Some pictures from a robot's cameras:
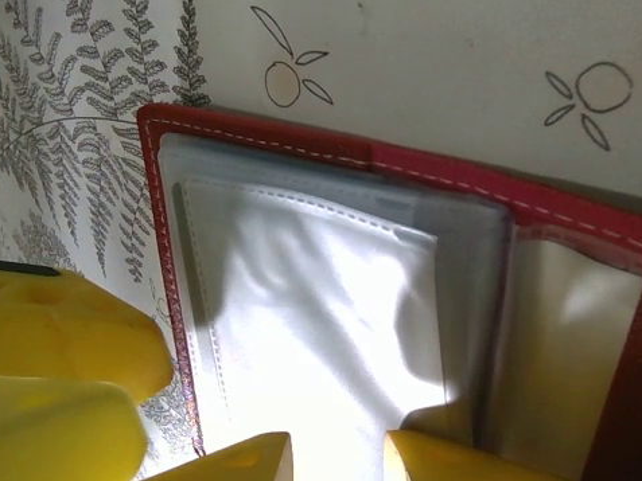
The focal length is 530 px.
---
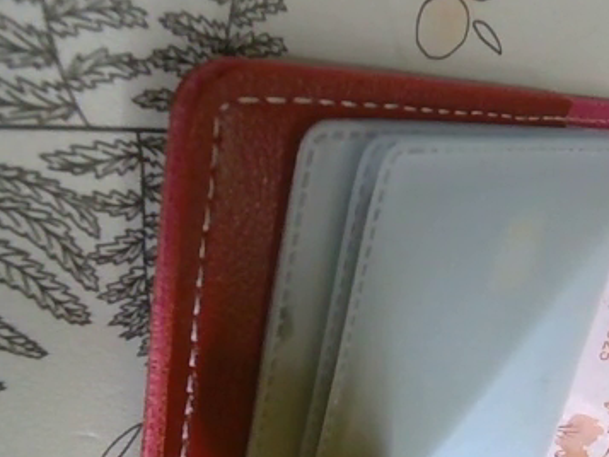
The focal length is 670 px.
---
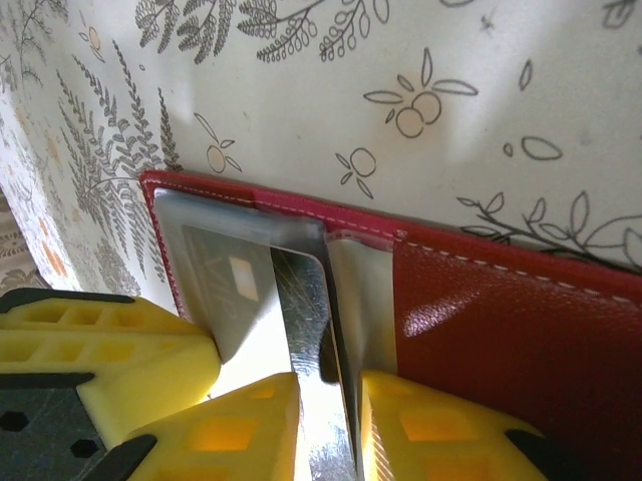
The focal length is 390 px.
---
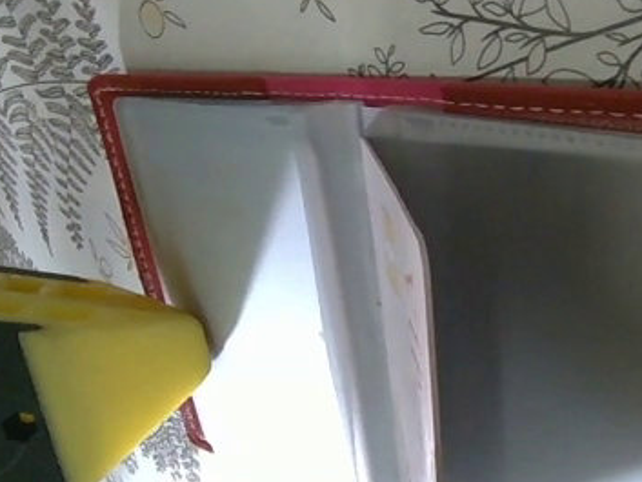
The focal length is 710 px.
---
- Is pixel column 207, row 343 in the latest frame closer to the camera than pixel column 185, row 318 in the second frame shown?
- no
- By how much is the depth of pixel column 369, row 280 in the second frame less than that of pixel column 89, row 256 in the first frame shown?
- 10.7 centimetres
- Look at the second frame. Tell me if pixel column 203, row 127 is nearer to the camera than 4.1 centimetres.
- no
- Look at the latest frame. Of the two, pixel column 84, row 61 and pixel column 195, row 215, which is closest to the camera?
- pixel column 195, row 215
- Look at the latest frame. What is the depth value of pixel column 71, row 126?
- 20.3 centimetres
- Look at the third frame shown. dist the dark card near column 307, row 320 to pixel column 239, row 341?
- 3.5 centimetres
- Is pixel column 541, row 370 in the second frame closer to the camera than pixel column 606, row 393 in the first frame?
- no
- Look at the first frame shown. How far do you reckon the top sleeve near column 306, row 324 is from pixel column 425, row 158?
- 3.9 centimetres
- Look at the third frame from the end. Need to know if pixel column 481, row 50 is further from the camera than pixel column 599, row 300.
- no
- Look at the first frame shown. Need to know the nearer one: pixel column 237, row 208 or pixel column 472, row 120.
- pixel column 472, row 120
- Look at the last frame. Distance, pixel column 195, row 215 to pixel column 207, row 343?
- 3.5 centimetres
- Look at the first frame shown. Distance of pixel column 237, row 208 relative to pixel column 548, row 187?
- 5.4 centimetres
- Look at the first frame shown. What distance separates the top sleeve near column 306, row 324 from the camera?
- 9.6 centimetres
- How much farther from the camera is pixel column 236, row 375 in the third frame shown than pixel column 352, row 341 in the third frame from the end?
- 4.8 centimetres
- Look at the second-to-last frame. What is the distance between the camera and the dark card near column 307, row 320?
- 9.1 centimetres
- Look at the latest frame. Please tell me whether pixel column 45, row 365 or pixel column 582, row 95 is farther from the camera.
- pixel column 45, row 365
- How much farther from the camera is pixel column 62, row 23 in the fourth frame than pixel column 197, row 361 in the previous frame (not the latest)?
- 6.7 centimetres
